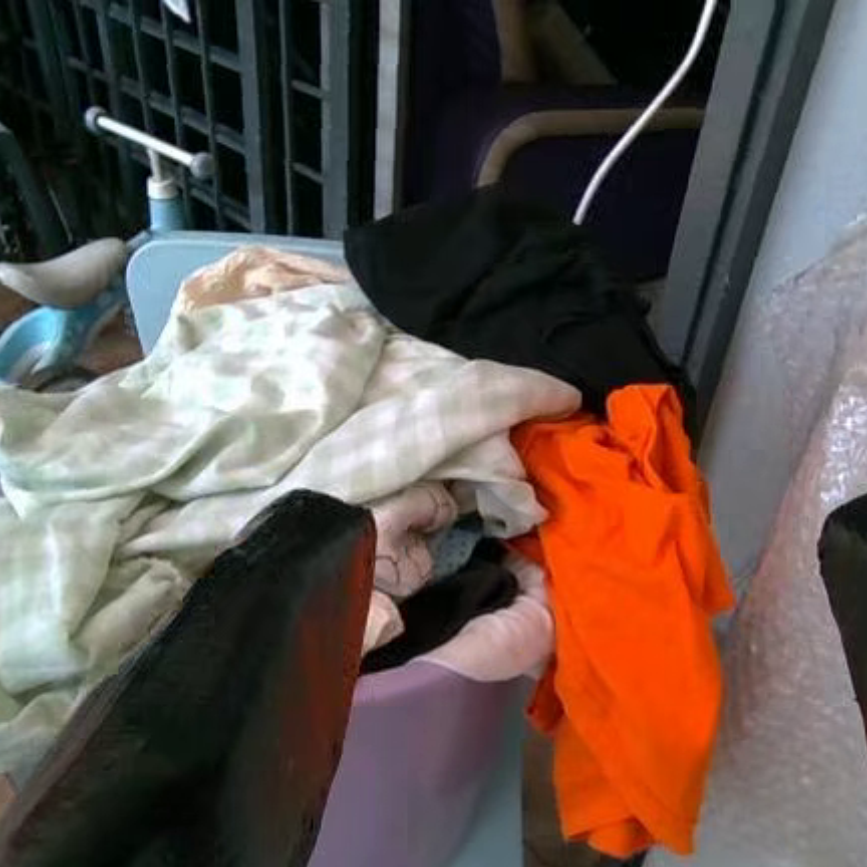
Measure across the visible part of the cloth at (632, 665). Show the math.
Real size ≈ 22.7 cm
Edge pixels: (616, 391), (643, 848)
Size in pixels = √((643 - 616)² + (848 - 391)²) = 458 px
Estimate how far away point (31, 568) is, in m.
0.317
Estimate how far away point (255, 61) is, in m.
1.241
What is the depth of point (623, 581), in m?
0.358
